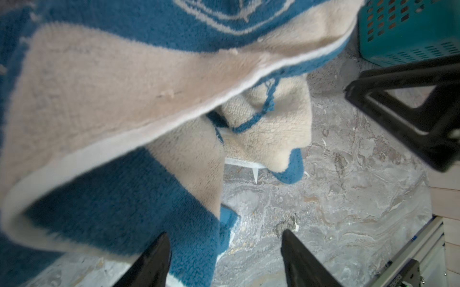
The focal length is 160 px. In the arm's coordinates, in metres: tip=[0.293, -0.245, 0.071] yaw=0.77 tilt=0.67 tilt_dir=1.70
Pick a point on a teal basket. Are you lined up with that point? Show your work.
Teal basket: pixel (409, 31)
Spot straight below the gripper: (207, 222)
Offset right in the picture ~ 0.277 m
Offset up in the picture ~ 0.205 m
Picture right, in the arm's axes = (cos(yaw), sin(yaw)) = (cos(0.77), sin(0.77)) = (0.718, 0.696)
Picture up, in the arm's axes = (-sin(yaw), cos(yaw)) = (-0.696, 0.718)
Move = offset right * picture right + offset up * picture up = 0.277 * (0.718, 0.696) + 0.205 * (-0.696, 0.718) = (0.056, 0.340) m
New position = tip + move = (0.293, -0.245) + (0.056, 0.340) = (0.349, 0.095) m
Length of the move = sqrt(0.056**2 + 0.340**2) = 0.345 m
Lined up (within 0.02 m)? 0.345 >= 0.02, so no
